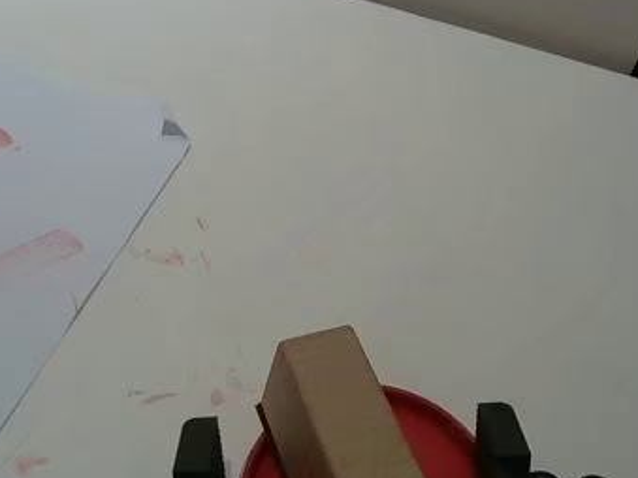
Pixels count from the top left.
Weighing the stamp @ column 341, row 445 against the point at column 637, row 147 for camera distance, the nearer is the stamp @ column 341, row 445.
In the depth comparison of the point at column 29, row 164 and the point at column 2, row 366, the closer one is the point at column 2, row 366.
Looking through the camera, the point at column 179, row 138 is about 10.8 inches away.
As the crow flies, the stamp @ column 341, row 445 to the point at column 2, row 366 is 4.1 inches.
